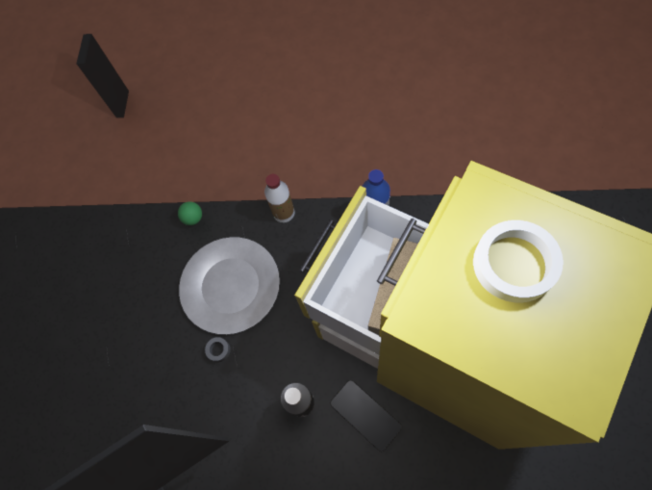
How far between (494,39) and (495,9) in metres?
0.176

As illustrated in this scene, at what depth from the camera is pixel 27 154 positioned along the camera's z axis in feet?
7.163

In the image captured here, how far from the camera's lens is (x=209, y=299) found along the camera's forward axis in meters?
1.150

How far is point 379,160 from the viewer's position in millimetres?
2031

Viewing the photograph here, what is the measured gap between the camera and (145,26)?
242.1cm

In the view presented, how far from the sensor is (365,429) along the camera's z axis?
3.314 ft

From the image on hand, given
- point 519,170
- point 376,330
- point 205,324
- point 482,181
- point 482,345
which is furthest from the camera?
point 519,170

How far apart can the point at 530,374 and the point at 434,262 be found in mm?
176

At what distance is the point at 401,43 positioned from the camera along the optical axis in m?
2.253

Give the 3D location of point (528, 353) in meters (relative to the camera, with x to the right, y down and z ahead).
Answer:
(0.241, 0.130, 0.604)

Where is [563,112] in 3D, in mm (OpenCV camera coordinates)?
(943, -527, 2050)

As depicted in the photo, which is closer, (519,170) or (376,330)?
(376,330)

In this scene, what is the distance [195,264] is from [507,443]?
2.468 ft

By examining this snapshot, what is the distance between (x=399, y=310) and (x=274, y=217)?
0.629 m

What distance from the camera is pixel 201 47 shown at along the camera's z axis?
2.340 meters

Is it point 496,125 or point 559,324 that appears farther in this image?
point 496,125

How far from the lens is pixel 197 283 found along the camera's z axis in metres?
1.164
